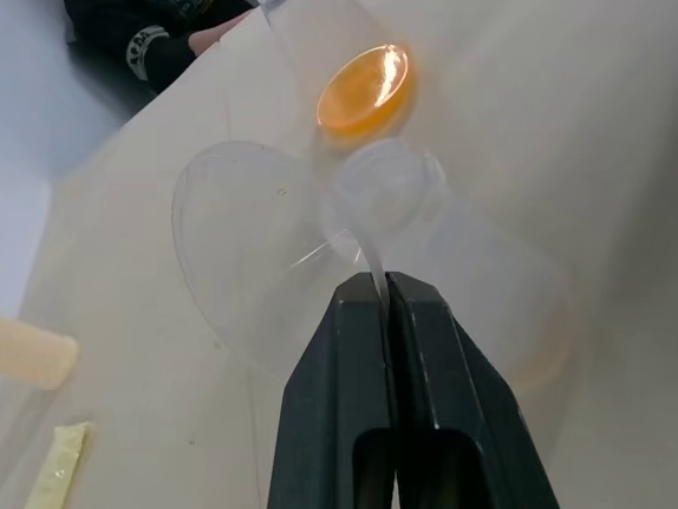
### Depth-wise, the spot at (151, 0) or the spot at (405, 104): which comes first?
The spot at (405, 104)

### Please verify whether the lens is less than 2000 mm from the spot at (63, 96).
Yes

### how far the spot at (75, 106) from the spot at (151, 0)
~313 mm

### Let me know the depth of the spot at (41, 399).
~496 mm

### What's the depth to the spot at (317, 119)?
~386 mm

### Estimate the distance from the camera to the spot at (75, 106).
~917 mm

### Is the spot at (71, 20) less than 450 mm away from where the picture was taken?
No

